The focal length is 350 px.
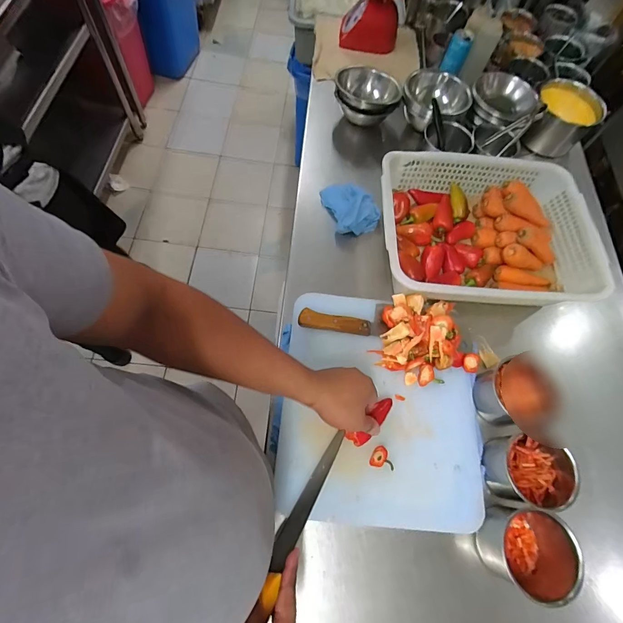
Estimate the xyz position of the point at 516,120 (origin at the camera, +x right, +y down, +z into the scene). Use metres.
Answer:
(0.510, -0.475, 0.863)

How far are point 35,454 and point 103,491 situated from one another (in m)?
0.053

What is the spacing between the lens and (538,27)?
1082 millimetres

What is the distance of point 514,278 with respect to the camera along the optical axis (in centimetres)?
75.4

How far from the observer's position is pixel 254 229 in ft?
5.774

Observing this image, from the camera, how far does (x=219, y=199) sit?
1785 mm

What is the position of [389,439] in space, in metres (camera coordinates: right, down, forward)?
(0.135, 0.221, 0.598)

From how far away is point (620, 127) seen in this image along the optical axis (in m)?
1.813

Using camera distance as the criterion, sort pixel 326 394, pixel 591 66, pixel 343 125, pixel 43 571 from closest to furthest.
pixel 43 571 → pixel 326 394 → pixel 343 125 → pixel 591 66

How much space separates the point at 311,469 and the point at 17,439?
45.2cm

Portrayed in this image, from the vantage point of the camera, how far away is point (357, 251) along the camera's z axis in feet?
2.533

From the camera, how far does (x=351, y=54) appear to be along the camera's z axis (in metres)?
1.080

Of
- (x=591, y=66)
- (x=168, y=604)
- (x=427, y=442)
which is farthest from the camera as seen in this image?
(x=591, y=66)

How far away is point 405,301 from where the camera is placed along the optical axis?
2.211ft

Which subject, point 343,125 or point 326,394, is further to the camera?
point 343,125

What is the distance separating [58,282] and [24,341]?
0.080 metres

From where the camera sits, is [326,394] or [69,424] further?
[326,394]

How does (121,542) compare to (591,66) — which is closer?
(121,542)

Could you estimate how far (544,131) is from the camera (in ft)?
3.068

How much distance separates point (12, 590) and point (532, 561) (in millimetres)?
687

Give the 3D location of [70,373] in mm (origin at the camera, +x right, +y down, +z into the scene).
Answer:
(-151, 39, 218)

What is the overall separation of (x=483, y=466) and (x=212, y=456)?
1.614 feet

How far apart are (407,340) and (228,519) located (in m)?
0.440
